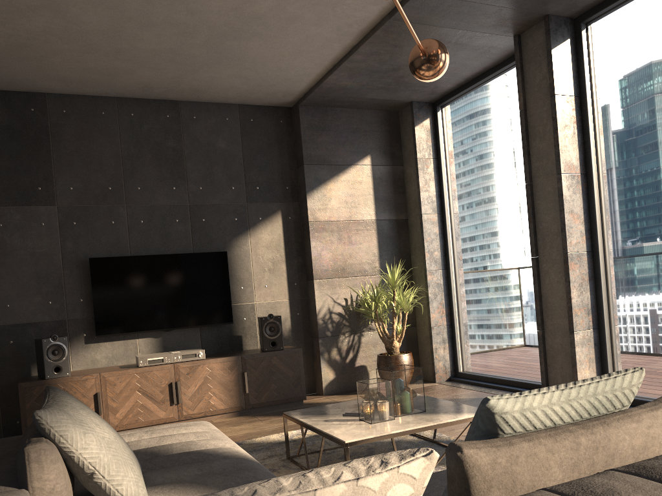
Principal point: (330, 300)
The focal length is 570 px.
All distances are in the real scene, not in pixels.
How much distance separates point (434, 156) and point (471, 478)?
5.32 metres

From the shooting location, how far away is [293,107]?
602 centimetres

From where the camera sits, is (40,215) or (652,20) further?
(40,215)

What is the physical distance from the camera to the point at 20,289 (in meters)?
4.99

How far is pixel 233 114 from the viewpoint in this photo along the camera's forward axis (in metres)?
5.79

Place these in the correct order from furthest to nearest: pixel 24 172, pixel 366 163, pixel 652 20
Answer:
pixel 366 163, pixel 24 172, pixel 652 20

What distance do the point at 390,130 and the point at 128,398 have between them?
389 centimetres

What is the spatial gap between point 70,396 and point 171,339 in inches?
135

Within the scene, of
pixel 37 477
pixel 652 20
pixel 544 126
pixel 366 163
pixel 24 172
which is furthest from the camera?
pixel 366 163

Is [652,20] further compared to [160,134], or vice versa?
[160,134]

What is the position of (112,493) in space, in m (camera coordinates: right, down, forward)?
(-0.71, 0.63, 1.85)

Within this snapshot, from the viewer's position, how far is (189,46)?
444cm

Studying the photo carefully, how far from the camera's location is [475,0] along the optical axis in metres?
3.99

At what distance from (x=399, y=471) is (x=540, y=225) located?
396 centimetres

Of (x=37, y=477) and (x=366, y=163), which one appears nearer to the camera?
(x=37, y=477)

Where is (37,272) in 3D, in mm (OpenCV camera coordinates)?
(-2593, -248, 5038)

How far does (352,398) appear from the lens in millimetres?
5601

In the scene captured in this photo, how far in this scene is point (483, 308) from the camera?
225 inches

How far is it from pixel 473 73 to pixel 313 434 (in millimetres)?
3663

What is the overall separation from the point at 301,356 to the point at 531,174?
8.53 ft

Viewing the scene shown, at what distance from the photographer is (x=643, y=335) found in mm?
4126

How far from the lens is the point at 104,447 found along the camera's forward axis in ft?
6.17

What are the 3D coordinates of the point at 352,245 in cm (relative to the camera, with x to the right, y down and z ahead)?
(22, -59, 608)
